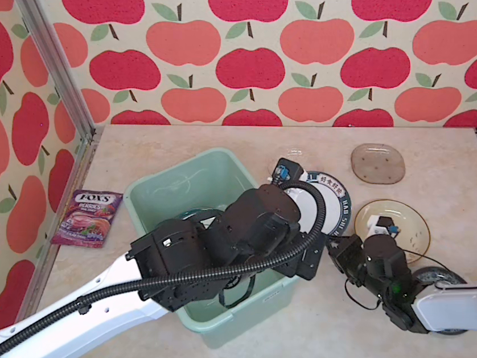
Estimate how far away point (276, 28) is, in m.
1.04
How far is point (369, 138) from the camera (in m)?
1.21
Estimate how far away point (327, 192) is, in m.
0.95
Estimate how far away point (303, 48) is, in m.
1.08
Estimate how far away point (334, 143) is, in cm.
121.0
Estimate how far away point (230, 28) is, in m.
1.04
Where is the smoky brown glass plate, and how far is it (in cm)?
(373, 163), 115.7 cm
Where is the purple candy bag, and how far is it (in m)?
(86, 220), 1.003 m
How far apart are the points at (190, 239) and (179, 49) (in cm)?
76.3
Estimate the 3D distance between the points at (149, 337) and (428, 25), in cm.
96.5
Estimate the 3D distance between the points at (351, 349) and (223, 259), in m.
0.53
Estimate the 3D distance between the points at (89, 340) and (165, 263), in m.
0.10
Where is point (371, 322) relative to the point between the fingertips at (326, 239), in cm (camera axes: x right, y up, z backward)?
9.0, -16.8, 4.1
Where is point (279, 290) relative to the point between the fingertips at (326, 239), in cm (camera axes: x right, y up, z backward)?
-11.1, -5.8, 18.9
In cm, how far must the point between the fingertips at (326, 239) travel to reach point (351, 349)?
22.7
